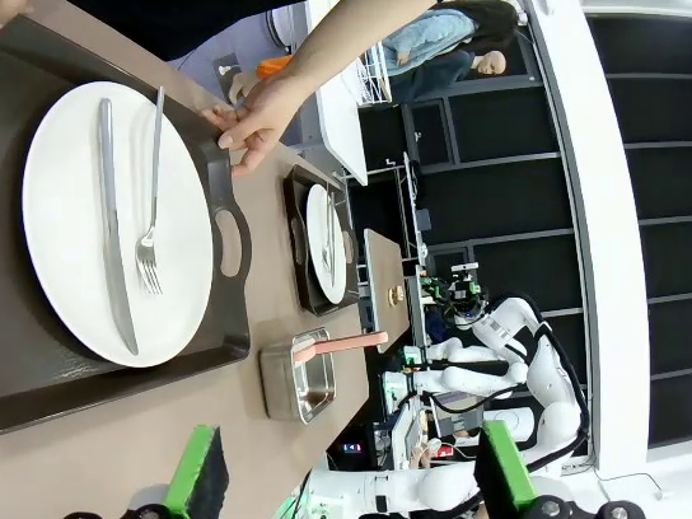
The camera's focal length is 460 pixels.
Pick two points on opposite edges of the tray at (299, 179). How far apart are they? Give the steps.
Physical size: about 29.3 cm
Opposite edges: (313, 174), (333, 310)
Apparent size = sqrt((333 - 313)^2 + (310 - 174)^2) = 137 px
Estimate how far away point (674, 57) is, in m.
3.542
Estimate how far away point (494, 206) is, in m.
4.512
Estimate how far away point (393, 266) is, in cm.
282.4
